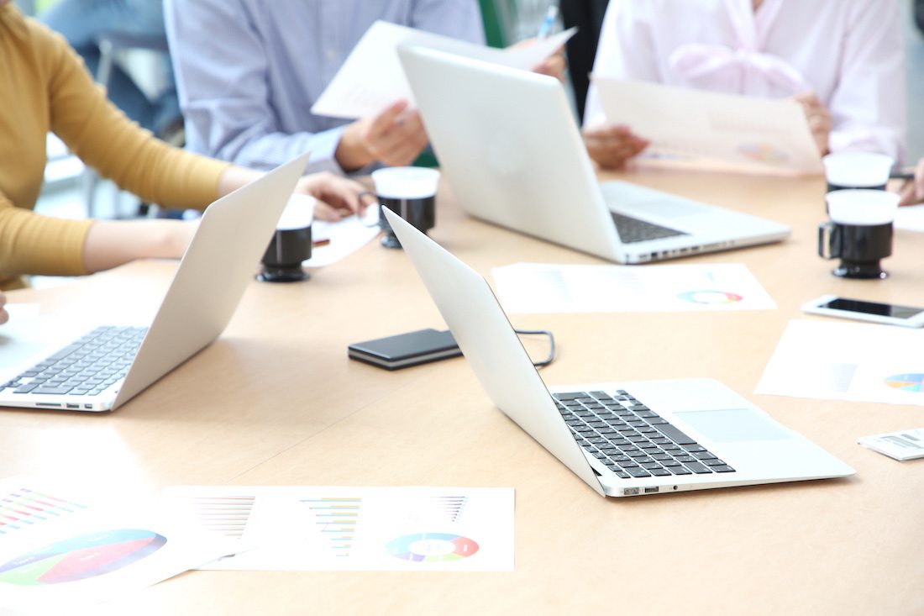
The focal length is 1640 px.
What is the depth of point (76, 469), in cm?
119.1
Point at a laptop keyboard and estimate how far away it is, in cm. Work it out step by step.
Position in the image: (633, 435)
Opposite edges: (555, 402), (732, 471)
Apparent size = sqrt((732 - 555)^2 + (471 - 402)^2) = 190 px
Real size: about 13.8 cm
Depth = focal length * real size / apparent size = 1640 * 13.8 / 190 = 119.1 cm
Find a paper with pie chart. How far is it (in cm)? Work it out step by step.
Position in the image: (354, 527)
Opposite edges: (165, 505), (511, 533)
Apparent size = sqrt((511 - 165)^2 + (533 - 505)^2) = 347 px
Real size: about 23.4 cm
Depth = focal length * real size / apparent size = 1640 * 23.4 / 347 = 110.6 cm
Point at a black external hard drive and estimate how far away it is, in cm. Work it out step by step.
Position in the image: (406, 349)
Opposite edges: (349, 355), (458, 345)
Apparent size = sqrt((458 - 349)^2 + (355 - 345)^2) = 109 px
Real size: about 9.3 cm
Depth = focal length * real size / apparent size = 1640 * 9.3 / 109 = 139.9 cm
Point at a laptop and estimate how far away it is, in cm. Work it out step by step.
Position in the image: (616, 413)
Opposite edges: (384, 210), (853, 472)
Apparent size = sqrt((853 - 384)^2 + (472 - 210)^2) = 537 px
Real size: about 39.0 cm
Depth = focal length * real size / apparent size = 1640 * 39.0 / 537 = 119.1 cm
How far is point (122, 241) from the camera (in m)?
1.72
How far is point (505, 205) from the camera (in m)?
1.82
